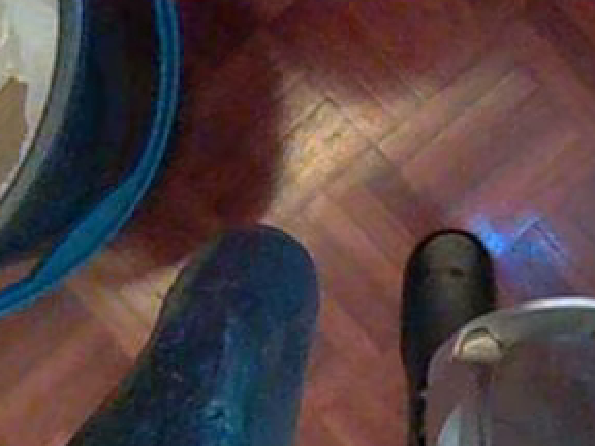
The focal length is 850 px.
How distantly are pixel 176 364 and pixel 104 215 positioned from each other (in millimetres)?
389

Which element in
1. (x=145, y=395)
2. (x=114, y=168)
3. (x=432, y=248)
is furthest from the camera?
(x=432, y=248)

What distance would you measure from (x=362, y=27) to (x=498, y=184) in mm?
152

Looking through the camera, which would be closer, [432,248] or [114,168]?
[114,168]

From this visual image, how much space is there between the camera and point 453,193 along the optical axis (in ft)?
1.961

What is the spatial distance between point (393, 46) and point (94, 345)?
0.313 m

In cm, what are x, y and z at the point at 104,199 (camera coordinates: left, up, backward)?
(9.8, 1.2, -44.3)

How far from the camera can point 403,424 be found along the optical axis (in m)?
0.609

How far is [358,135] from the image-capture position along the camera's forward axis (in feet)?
1.992

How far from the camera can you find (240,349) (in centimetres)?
7.2

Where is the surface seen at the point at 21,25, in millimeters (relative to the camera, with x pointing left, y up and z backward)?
(142, 103, -455)

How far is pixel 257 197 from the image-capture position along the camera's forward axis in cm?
62.0

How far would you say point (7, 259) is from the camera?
386mm

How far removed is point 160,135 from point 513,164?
26.5 centimetres

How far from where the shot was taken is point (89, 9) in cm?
35.3

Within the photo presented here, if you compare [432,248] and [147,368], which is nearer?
[147,368]

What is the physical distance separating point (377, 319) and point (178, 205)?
0.169 m

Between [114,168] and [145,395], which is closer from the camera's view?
[145,395]

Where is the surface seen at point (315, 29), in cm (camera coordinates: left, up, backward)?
(-1.3, 14.1, -60.9)

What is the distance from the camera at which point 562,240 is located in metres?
0.586

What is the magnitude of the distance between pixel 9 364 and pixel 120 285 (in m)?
0.103

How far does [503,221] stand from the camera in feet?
1.943

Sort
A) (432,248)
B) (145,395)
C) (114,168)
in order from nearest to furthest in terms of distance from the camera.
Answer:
(145,395) → (114,168) → (432,248)
